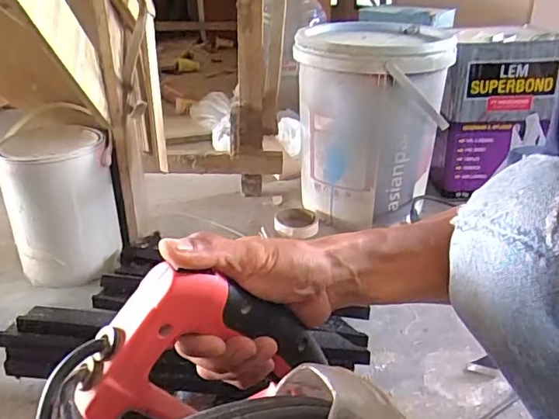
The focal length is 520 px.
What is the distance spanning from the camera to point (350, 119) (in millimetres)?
943

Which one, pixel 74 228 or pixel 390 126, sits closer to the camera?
pixel 74 228

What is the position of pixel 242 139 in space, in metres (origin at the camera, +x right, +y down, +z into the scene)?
(-0.077, -0.148, 1.095)

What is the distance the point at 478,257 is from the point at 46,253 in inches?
28.60

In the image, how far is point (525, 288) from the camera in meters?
0.288

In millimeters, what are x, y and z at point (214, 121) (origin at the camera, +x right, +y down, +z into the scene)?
(-188, -255, 1511)

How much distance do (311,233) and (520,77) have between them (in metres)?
0.509

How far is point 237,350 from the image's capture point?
32.2 cm

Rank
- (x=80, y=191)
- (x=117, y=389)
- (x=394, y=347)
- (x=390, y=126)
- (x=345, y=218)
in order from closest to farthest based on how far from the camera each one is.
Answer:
(x=117, y=389)
(x=394, y=347)
(x=80, y=191)
(x=390, y=126)
(x=345, y=218)

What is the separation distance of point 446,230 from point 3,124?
161.5cm

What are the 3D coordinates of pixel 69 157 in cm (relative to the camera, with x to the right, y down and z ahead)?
(-32.4, -8.1, 80.5)

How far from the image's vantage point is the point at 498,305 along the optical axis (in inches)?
11.86

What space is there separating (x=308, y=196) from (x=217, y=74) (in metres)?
1.208

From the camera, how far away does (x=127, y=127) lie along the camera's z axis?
86.9cm

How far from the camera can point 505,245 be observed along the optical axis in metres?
0.292

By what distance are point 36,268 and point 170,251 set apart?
666mm

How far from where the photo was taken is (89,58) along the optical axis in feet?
2.540

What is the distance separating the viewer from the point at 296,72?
62.12 inches

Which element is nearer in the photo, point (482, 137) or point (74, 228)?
point (74, 228)

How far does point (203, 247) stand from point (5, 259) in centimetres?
80.3

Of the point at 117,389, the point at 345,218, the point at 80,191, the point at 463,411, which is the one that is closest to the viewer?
the point at 117,389

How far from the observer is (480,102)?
1043 millimetres

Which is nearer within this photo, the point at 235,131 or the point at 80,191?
the point at 80,191
